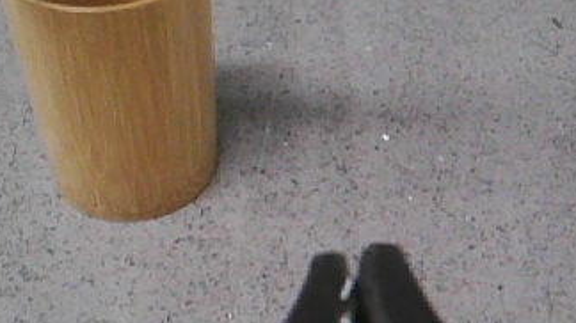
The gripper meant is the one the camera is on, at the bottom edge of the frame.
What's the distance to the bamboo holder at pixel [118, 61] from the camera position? 34.3 centimetres
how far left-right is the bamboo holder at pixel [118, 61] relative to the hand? 9.8 centimetres left
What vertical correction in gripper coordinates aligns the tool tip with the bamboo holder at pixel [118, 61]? 4.4 centimetres down
